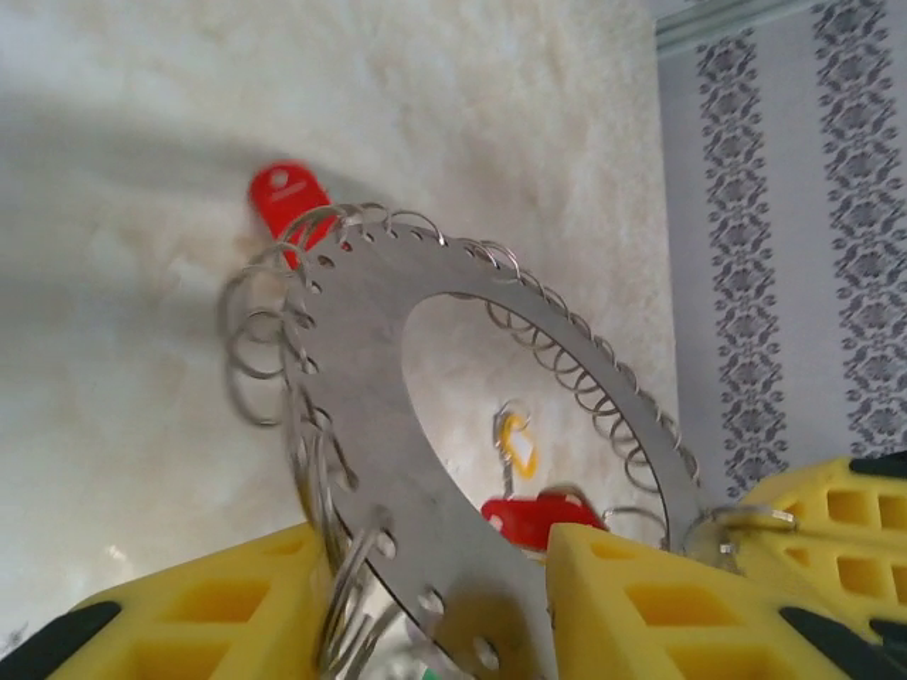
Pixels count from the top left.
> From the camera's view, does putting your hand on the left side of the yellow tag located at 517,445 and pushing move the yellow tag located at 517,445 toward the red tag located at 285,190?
no
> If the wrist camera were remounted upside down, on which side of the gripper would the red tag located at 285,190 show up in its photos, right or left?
right
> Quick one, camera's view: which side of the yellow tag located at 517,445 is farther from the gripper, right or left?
right
